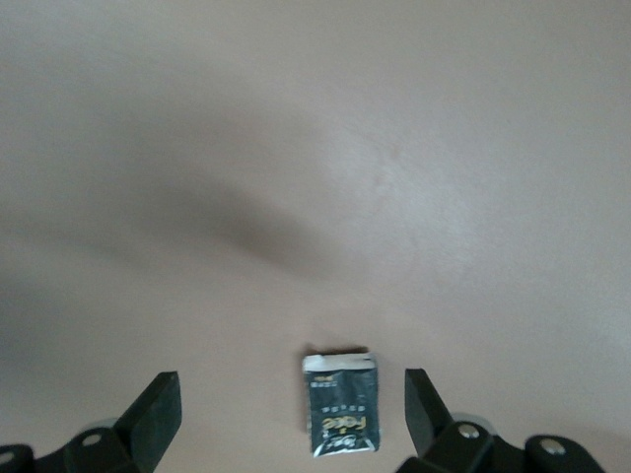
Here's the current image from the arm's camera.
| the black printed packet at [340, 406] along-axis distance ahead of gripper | 9.3 cm |
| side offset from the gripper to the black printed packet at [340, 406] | right 2.7 cm |
